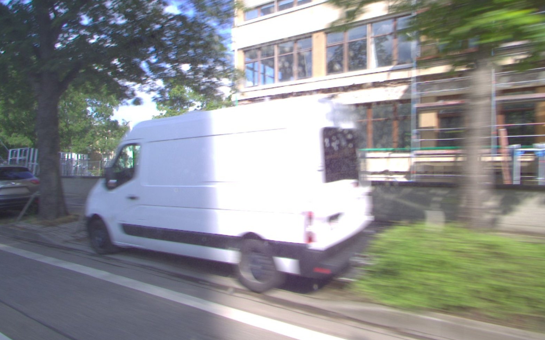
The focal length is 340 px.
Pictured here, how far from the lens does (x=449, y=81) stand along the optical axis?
4239 mm

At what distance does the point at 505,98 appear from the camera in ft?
49.8

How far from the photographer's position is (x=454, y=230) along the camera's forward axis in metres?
4.95

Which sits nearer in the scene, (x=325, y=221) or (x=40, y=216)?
(x=325, y=221)

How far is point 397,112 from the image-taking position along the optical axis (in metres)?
19.1

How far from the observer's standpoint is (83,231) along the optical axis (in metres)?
6.83

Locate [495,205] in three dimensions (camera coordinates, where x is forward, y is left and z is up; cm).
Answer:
(709, -472, -72)

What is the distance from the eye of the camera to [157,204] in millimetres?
5462

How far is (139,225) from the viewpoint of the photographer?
575 cm

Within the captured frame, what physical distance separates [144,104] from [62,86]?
4.43m

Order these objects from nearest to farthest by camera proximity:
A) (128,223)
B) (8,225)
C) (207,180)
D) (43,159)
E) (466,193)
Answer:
(207,180) → (128,223) → (466,193) → (8,225) → (43,159)

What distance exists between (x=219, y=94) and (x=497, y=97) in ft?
42.8

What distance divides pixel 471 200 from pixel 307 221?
14.7ft

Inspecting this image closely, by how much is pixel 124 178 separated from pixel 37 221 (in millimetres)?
5242

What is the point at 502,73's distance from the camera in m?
5.93

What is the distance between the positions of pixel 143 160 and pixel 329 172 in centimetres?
311

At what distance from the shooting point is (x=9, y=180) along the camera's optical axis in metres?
11.4

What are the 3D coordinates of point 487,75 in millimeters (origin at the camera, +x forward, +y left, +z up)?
(6150, -3941, 1670)

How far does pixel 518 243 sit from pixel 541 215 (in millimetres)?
891

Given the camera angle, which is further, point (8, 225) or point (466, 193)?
point (8, 225)

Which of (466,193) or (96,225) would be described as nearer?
(96,225)

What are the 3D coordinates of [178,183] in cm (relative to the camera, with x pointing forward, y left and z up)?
(521, 141, -20)

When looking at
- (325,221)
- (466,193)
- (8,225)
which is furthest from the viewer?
(8,225)
